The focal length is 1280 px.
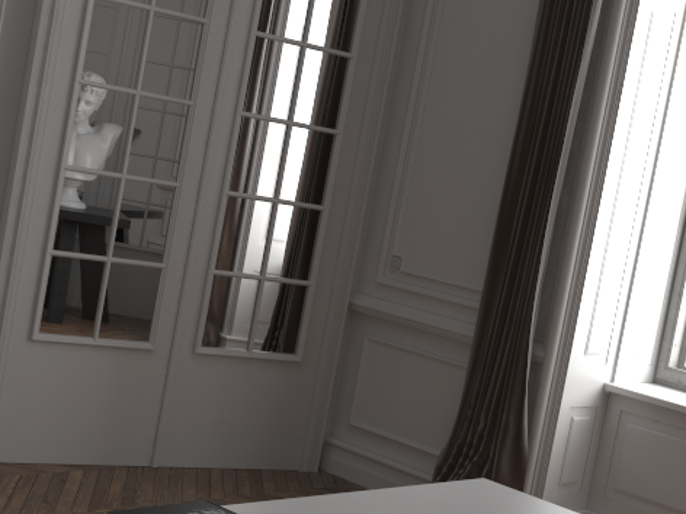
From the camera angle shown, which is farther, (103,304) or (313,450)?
(313,450)

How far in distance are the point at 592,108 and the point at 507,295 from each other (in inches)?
31.8

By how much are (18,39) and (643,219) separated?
8.39 ft

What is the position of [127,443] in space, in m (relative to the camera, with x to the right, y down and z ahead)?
(-0.88, 0.76, 5.27)

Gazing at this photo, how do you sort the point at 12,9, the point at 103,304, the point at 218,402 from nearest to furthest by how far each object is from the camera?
the point at 12,9
the point at 103,304
the point at 218,402

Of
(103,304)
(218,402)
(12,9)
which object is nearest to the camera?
(12,9)

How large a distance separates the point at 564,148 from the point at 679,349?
1194 mm

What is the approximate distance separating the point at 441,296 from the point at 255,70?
1227mm

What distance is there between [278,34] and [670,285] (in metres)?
1.98

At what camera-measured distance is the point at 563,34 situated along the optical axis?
5031mm

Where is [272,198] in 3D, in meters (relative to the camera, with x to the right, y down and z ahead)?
(-0.30, -0.25, 5.42)

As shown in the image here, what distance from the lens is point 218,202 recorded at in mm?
5311

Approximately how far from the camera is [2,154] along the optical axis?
487 cm

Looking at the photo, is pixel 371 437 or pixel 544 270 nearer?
pixel 544 270

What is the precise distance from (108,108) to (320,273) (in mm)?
1206

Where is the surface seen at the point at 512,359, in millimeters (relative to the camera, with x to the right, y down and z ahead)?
(665, 402, 5026)

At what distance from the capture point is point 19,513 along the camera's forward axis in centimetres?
447

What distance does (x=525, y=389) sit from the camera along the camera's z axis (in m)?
5.03

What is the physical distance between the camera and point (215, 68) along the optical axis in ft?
17.1

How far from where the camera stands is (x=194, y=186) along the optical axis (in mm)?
5238

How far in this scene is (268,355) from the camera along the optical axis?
553cm

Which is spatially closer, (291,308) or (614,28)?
(614,28)

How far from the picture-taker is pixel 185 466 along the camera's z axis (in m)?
5.42
